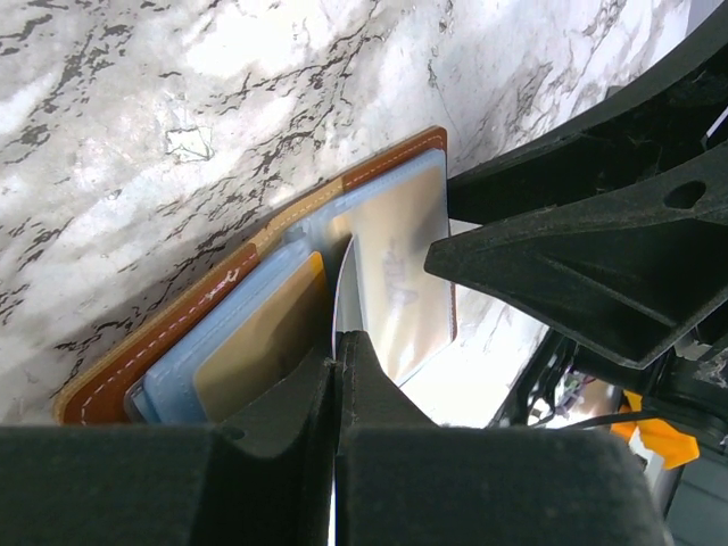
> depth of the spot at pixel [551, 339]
39.3 centimetres
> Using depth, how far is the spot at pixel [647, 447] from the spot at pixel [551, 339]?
51.0 centimetres
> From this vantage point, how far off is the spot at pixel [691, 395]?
33.7 centimetres
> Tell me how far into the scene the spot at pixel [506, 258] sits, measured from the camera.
16.1 centimetres
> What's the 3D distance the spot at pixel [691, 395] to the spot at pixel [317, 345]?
32.4 centimetres
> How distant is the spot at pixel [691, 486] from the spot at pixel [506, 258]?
248.6 centimetres
